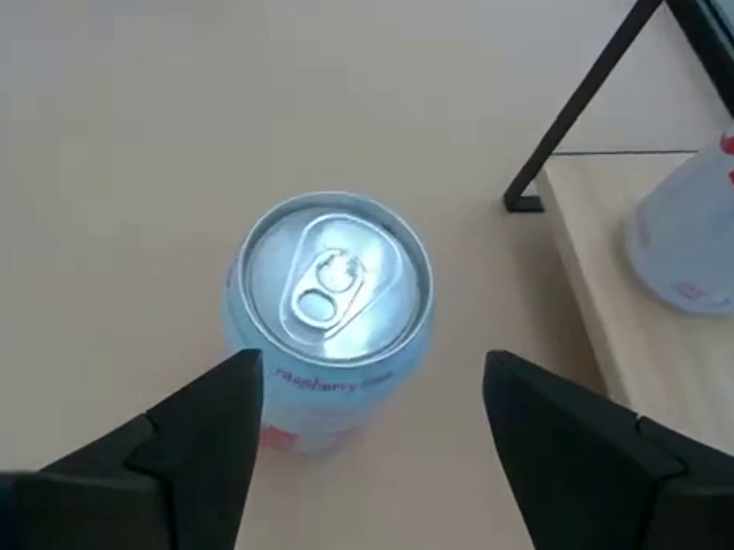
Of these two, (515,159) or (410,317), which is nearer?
(410,317)

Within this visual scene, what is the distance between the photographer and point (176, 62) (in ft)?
1.08

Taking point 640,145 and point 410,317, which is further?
point 640,145

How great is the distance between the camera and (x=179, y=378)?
0.24 metres

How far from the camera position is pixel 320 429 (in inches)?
6.01

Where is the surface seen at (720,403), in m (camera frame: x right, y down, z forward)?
(0.154, 0.057, 0.239)

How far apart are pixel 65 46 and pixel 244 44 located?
11.2cm

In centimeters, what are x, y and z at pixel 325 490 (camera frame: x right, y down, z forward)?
(-1.8, 9.4, 22.6)

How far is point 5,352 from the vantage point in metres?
0.23

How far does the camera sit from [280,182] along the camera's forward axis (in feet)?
0.99

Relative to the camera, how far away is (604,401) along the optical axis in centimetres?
8.4

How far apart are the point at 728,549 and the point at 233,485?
0.211 ft

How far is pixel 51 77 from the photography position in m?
0.31

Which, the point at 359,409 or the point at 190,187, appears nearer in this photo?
the point at 359,409

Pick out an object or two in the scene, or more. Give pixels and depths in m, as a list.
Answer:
- silver can (330, 315): 0.137 m

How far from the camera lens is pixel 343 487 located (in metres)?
0.23

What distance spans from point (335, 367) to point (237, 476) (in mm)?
50

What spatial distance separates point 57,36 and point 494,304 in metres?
0.32
